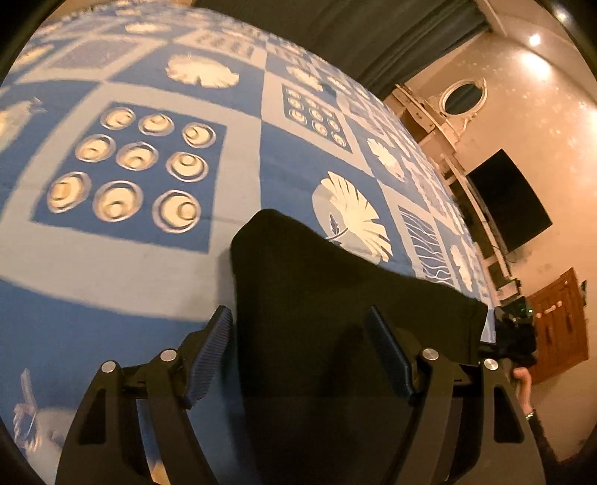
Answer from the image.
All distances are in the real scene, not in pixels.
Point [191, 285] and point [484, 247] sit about 203.0 cm from each other.
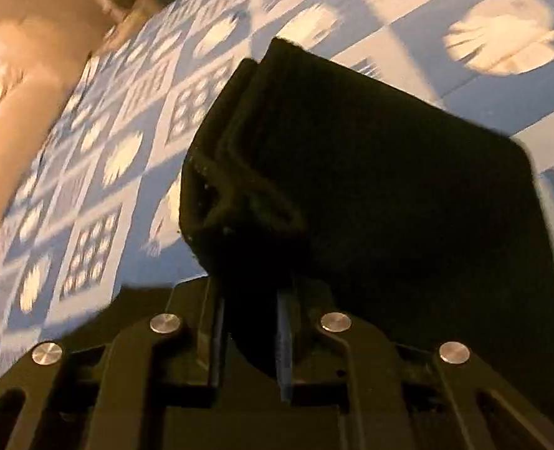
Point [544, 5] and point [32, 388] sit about 46.6 cm from each other.
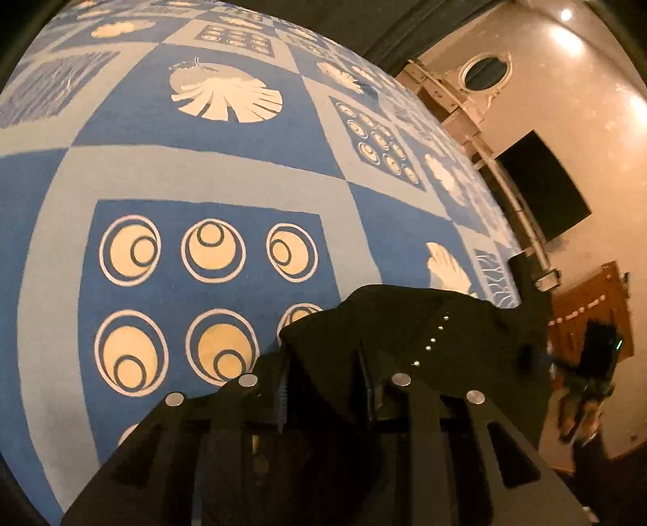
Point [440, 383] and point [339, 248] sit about 12.3 cm from each other.
